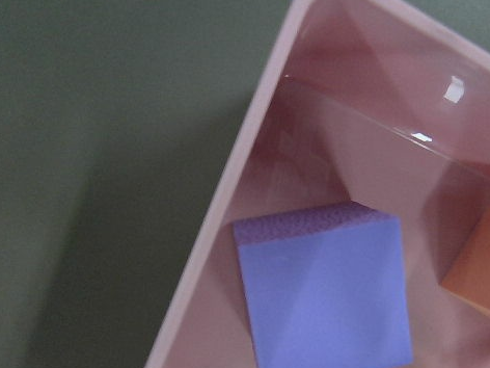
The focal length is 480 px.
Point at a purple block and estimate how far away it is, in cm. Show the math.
Position in the image: (322, 267)
Edge pixels: (248, 309), (404, 281)
Span in the image = √((404 - 248)² + (309 - 281)²) = 158 px
Actual span ≈ 6.1 cm
Depth = focal length · actual span / span in the image = 480 · 6.1 / 158 = 18.5 cm
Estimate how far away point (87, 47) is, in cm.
20.6
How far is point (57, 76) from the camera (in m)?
0.206
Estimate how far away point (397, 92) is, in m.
0.188
